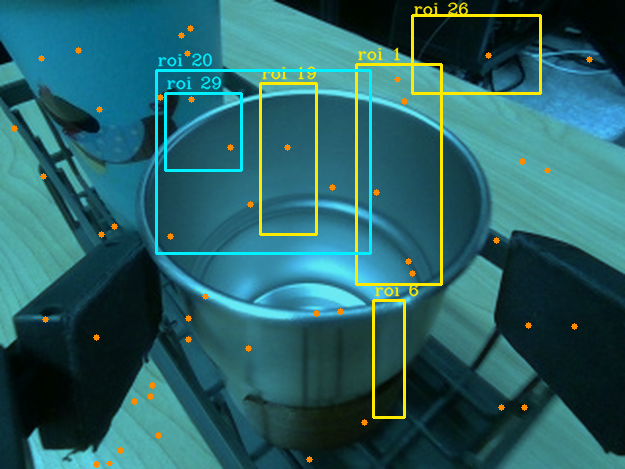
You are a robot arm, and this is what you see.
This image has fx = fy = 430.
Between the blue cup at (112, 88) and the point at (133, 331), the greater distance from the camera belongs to the blue cup at (112, 88).
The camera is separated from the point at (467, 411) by 15.5 cm.
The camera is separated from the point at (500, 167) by 30.7 cm.
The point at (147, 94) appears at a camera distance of 13.7 cm.
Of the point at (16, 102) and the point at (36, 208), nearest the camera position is the point at (16, 102).
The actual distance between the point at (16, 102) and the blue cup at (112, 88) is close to 9.3 cm.
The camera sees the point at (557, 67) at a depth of 168.4 cm.
